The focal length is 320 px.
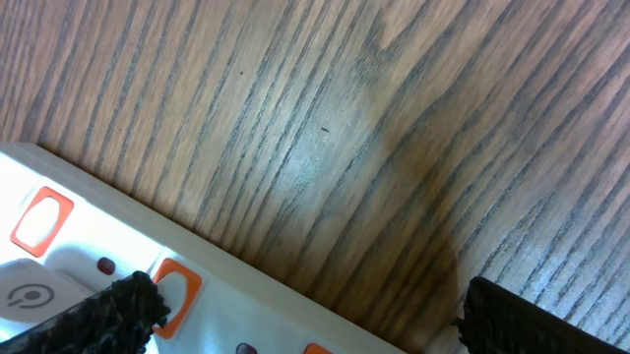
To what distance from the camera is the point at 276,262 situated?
0.386 ft

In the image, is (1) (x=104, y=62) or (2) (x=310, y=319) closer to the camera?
(2) (x=310, y=319)

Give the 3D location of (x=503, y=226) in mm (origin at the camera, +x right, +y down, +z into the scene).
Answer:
(61, 16, 101)

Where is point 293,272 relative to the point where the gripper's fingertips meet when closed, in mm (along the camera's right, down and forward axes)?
(-7, 1, 22)

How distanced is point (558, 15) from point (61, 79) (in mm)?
181

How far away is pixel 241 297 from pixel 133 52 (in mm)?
101

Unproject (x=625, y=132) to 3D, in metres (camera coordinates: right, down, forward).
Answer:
(0.090, -0.012, 0.091)

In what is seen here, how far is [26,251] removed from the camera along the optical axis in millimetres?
110

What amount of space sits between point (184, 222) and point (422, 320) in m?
0.09

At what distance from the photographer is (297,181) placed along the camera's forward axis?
113 millimetres

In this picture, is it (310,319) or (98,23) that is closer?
(310,319)

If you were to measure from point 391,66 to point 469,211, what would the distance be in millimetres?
53

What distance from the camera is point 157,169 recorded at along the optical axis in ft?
0.41

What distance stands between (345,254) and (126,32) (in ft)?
0.39

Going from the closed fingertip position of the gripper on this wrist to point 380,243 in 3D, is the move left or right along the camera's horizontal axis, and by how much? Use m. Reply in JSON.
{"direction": "right", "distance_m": 0.023}

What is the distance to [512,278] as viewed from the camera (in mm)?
101

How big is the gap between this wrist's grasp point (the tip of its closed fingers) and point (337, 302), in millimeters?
24

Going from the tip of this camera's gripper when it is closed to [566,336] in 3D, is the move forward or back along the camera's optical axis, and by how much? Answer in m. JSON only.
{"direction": "back", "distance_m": 0.034}

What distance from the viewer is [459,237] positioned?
0.339 feet

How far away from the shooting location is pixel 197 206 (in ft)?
0.40

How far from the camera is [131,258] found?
106 millimetres

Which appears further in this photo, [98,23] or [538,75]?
[98,23]

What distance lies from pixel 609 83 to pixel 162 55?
0.15m

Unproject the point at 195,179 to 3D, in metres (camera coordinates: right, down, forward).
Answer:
(-0.045, 0.002, 0.122)

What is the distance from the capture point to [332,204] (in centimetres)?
11.1
